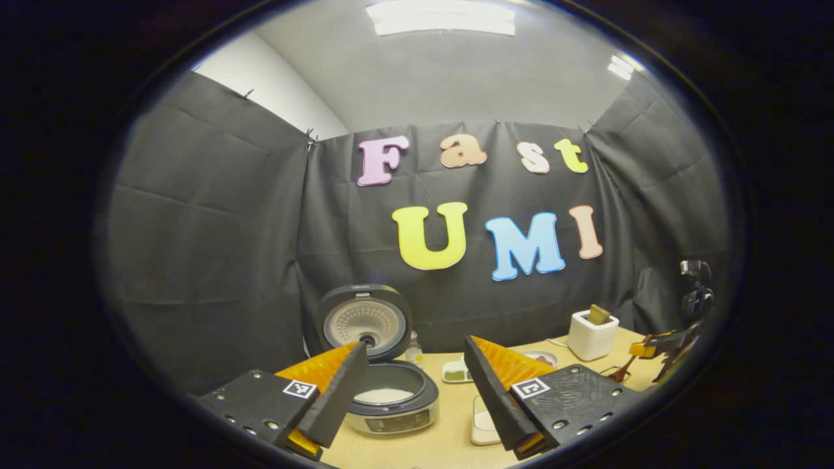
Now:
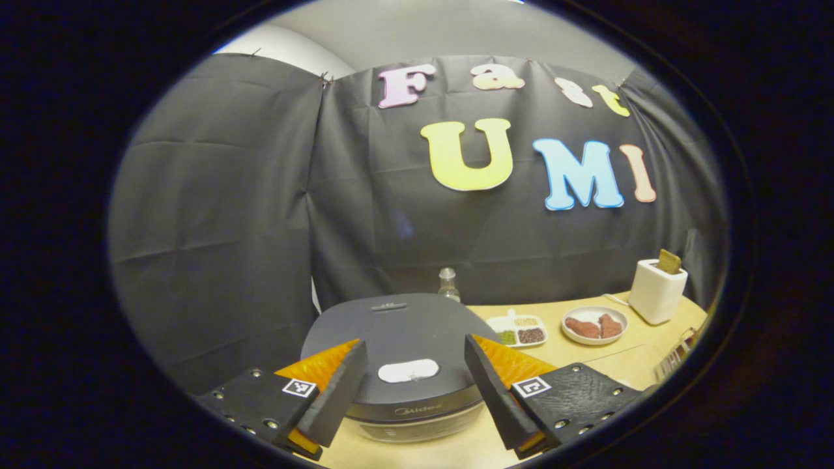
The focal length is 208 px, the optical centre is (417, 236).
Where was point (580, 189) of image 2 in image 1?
[523, 261]
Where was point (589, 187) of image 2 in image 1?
[533, 257]
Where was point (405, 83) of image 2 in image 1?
[381, 159]
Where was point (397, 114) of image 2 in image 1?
[373, 194]
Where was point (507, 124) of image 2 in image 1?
[464, 207]
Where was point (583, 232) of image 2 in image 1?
[526, 294]
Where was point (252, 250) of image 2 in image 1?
[254, 309]
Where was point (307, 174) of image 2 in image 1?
[295, 243]
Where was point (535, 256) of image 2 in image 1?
[485, 316]
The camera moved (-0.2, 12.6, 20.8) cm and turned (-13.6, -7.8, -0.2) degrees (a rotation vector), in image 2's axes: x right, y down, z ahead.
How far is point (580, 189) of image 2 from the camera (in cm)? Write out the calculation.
Same point in image 1: (523, 261)
Lens distortion: too large to triangulate
Depth by eye ~ 58.1 cm
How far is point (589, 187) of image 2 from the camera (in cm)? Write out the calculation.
Same point in image 1: (533, 257)
Lens distortion: too large to triangulate
Depth by eye ~ 56.4 cm
